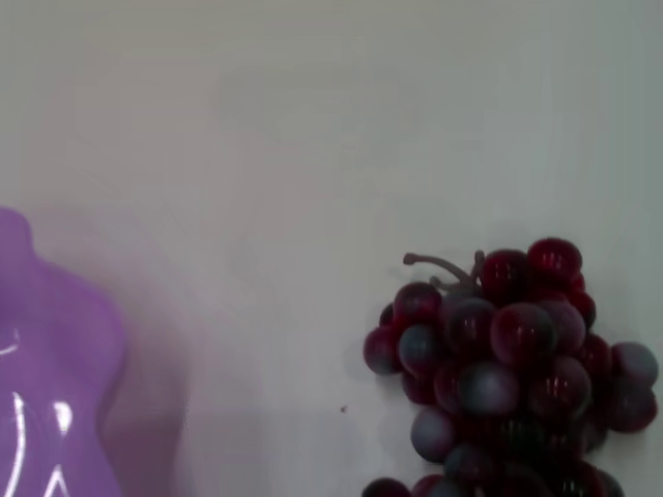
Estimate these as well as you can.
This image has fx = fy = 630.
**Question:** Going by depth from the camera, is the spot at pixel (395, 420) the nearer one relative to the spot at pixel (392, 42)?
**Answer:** Yes

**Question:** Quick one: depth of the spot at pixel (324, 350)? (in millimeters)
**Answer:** 256 mm from the camera.

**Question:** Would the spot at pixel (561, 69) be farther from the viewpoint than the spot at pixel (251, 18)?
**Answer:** No

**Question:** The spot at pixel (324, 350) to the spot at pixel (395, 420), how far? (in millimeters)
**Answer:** The distance is about 40 mm.

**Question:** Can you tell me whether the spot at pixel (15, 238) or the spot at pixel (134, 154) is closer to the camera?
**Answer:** It looks like the spot at pixel (15, 238) is nearer.

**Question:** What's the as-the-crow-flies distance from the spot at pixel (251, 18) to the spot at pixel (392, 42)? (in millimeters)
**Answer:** ~87 mm

